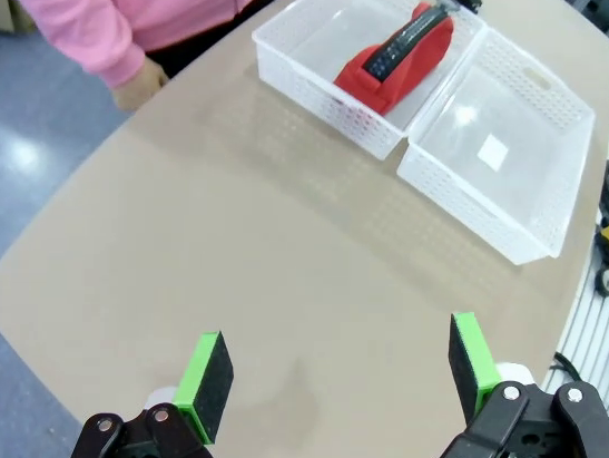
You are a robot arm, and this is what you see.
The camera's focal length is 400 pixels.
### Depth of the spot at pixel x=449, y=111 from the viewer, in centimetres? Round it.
It's 52 centimetres away.

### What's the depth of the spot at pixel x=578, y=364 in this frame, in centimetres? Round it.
The depth is 57 centimetres.

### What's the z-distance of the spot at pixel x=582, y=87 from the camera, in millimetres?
618 millimetres from the camera.

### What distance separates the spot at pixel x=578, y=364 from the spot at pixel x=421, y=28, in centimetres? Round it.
About 60 centimetres apart.

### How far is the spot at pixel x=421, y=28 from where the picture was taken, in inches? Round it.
Around 17 inches.

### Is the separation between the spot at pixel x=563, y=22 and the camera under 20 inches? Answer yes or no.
No.

